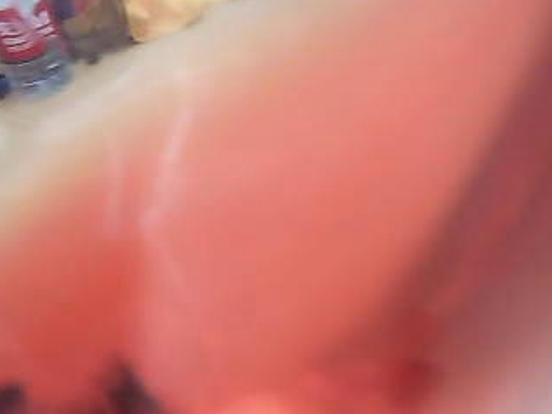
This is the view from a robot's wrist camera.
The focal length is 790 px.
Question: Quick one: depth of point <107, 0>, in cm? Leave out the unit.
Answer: 88.6

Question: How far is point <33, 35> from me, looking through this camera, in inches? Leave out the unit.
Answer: 32.2

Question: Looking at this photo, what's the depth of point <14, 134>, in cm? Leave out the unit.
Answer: 72.7

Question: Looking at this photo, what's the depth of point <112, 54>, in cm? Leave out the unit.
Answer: 89.7

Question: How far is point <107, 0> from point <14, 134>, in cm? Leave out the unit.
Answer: 23.3

